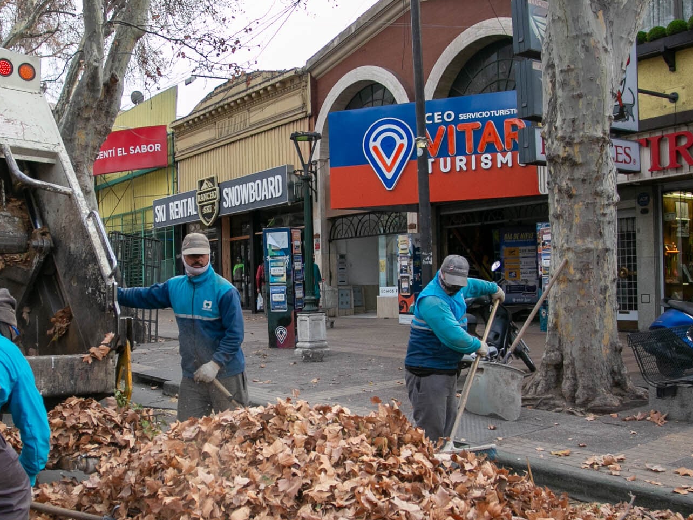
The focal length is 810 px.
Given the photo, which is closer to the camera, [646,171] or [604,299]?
[604,299]

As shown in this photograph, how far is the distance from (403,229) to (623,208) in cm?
559

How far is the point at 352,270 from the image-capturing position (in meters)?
22.5

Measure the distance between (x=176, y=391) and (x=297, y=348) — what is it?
9.91 ft

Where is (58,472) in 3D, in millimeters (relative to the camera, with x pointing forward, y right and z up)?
(5162, -1908, -1406)

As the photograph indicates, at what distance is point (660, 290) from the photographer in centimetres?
1513

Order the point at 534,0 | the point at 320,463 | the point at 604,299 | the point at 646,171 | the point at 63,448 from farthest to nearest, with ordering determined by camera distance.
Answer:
the point at 646,171
the point at 534,0
the point at 604,299
the point at 63,448
the point at 320,463

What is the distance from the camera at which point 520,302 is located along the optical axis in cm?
1824

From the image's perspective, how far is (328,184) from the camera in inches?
809

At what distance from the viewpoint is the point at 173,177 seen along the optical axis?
2936 centimetres

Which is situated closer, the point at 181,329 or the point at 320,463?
the point at 320,463

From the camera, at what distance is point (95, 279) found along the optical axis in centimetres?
557

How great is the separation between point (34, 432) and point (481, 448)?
2712 millimetres

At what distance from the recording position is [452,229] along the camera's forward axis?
19801 millimetres

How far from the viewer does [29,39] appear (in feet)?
66.0

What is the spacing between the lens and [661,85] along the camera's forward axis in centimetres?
1456

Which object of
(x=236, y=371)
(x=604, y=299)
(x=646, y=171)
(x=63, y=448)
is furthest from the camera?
(x=646, y=171)

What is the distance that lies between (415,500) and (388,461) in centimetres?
36

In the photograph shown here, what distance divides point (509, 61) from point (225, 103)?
10307 millimetres

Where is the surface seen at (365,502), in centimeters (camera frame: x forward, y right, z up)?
(345, 8, -104)

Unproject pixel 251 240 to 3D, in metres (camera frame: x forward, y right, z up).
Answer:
(25.06, -3.01, 0.58)

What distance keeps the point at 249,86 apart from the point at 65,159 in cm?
1894

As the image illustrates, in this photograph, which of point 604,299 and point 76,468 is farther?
point 604,299
